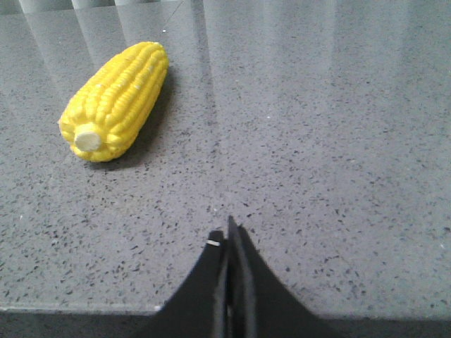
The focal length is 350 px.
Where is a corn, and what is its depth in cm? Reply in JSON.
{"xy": [102, 120], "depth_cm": 21.4}
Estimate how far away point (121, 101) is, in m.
0.225
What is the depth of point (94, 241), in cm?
18.4
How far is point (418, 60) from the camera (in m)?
0.335
